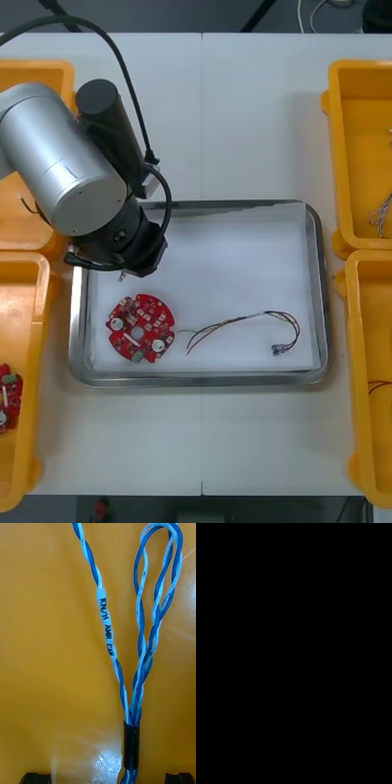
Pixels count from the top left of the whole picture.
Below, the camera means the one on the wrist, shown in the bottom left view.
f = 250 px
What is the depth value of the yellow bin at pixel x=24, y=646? 3.2 inches
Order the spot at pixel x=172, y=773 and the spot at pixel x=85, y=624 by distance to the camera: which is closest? The spot at pixel x=85, y=624
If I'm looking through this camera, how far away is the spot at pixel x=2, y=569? 2.9 inches
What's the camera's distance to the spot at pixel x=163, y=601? 3.1 inches
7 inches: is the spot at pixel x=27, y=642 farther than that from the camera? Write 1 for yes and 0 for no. 0
